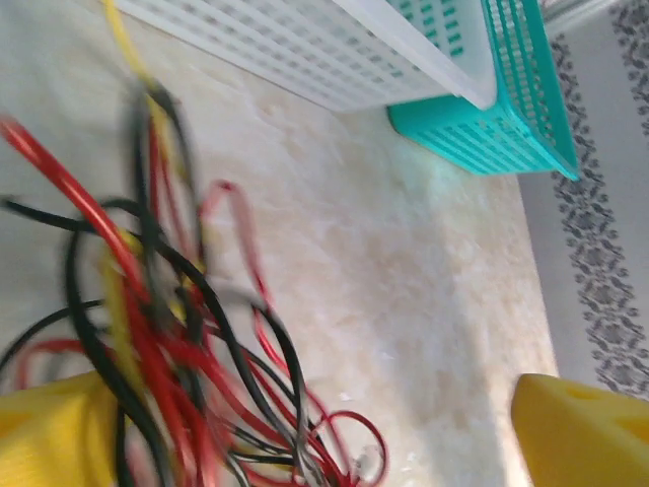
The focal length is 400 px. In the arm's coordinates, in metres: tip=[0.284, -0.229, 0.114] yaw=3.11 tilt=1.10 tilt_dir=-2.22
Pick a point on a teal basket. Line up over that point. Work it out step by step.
Teal basket: at (519, 136)
Where the gripper would land: (129, 391)
Gap right in the image ~ 0.226 m
Gap up in the image ~ 0.191 m
Image right, in the arm's axes = (cos(yaw), sin(yaw)) = (cos(3.11), sin(3.11)) = (-1.000, 0.032)
Image up, in the arm's axes = (-sin(yaw), cos(yaw)) = (-0.032, -1.000)
Move = gap right * image right + gap up * image up = 0.226 * (-1.000, 0.032) + 0.191 * (-0.032, -1.000) = (-0.232, -0.184) m
Target = tip + move = (0.284, -0.229) + (-0.232, -0.184) = (0.052, -0.413) m
Distance to move = sqrt((-0.232)**2 + (-0.184)**2) = 0.296 m
Already lined up (within 0.02 m)? 0.296 >= 0.02, so no
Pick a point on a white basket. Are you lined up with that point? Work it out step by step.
White basket: at (348, 55)
Where the gripper would land: (129, 391)
Gap right in the image ~ 0.052 m
Gap up in the image ~ 0.163 m
Image right, in the arm's axes = (cos(yaw), sin(yaw)) = (cos(3.11), sin(3.11)) = (-1.000, 0.032)
Image up, in the arm's axes = (-sin(yaw), cos(yaw)) = (-0.032, -1.000)
Move = gap right * image right + gap up * image up = 0.052 * (-1.000, 0.032) + 0.163 * (-0.032, -1.000) = (-0.057, -0.161) m
Target = tip + move = (0.284, -0.229) + (-0.057, -0.161) = (0.227, -0.390) m
Distance to move = sqrt((-0.057)**2 + (-0.161)**2) = 0.171 m
Lined up (within 0.02 m)? 0.171 >= 0.02, so no
